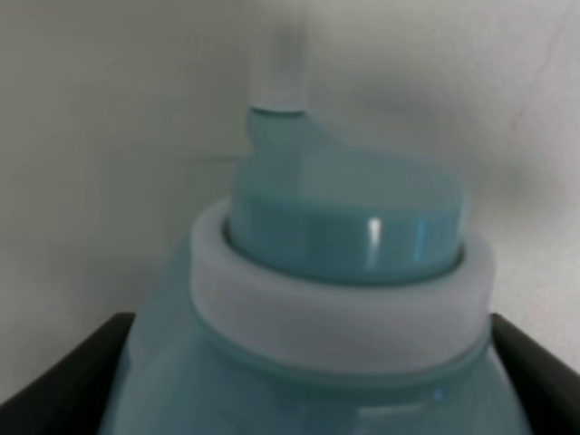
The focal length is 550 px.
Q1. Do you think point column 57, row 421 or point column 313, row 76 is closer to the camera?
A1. point column 57, row 421

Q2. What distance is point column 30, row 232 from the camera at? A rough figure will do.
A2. 0.13 metres

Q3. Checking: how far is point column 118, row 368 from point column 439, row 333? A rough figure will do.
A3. 0.07 metres

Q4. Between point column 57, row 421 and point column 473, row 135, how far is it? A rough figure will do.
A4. 0.09 metres

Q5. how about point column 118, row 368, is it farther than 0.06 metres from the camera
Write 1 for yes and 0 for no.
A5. 1

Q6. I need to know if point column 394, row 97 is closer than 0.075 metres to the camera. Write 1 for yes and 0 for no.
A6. 0

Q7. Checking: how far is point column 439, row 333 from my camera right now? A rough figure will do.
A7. 0.13 metres

